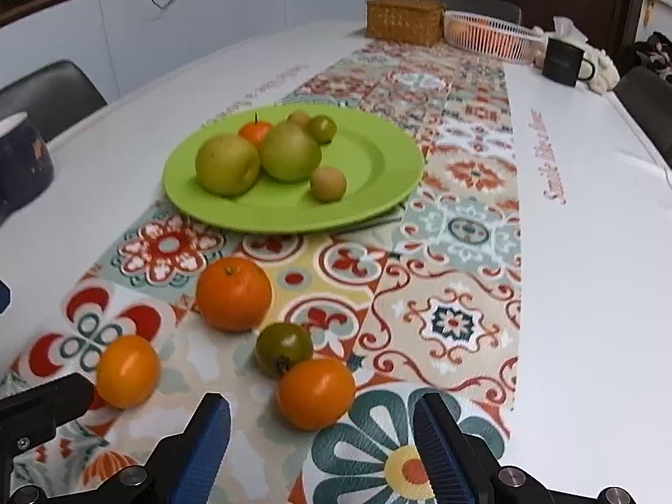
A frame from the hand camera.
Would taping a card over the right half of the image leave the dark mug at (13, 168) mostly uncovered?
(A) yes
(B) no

A

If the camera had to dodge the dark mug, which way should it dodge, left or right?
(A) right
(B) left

A

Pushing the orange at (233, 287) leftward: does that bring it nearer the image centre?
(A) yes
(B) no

B

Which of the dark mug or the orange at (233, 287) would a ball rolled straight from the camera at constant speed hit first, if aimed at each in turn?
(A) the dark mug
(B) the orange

B

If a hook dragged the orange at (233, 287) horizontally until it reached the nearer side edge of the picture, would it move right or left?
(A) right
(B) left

B

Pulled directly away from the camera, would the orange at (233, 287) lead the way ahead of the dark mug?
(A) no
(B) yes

A

